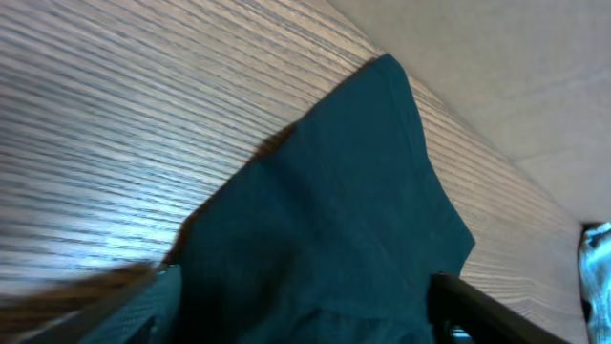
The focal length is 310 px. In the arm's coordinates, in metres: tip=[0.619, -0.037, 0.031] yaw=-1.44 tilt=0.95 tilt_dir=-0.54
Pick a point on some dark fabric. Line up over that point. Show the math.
Dark fabric: at (326, 233)
Spot straight below the gripper: (249, 274)
Error right in the picture ≈ 0.041 m
Error up in the picture ≈ 0.017 m
Picture right, in the arm's axes = (cos(yaw), sin(yaw)) = (cos(-1.44), sin(-1.44)) = (0.130, -0.991)
Picture up, in the arm's axes = (-sin(yaw), cos(yaw)) = (0.991, 0.130)
Move = error right × picture right + error up × picture up = 0.041 × (0.130, -0.991) + 0.017 × (0.991, 0.130) = (0.022, -0.038) m
Target = tip + move = (0.619, -0.037) + (0.022, -0.038) = (0.641, -0.075) m
Distance to move = √(0.022² + (-0.038)²) = 0.044 m
Lined up already (within 0.02 m)? 0.044 ≥ 0.02, so no
